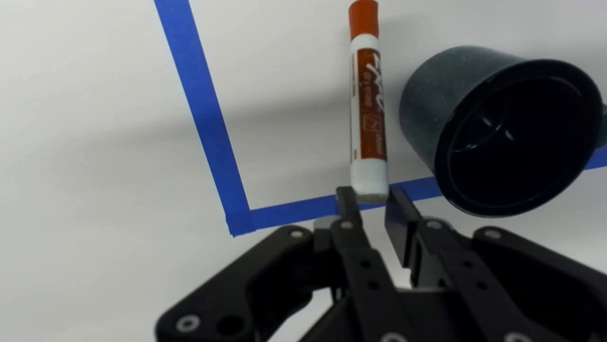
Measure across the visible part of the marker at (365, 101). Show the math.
True size ≈ 1.7 cm
Opposite edges: (350, 101), (383, 101)
Size in pixels = 383 − 350 = 33 px
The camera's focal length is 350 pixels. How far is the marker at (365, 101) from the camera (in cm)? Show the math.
Distance = focal length × true size / size in pixels = 350 × 1.7 / 33 = 18.0 cm
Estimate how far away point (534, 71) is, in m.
0.193
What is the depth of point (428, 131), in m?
0.227
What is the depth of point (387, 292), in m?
0.086
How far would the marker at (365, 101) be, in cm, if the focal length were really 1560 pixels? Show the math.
Distance = focal length × true size / size in pixels = 1560 × 1.7 / 33 = 80.4 cm
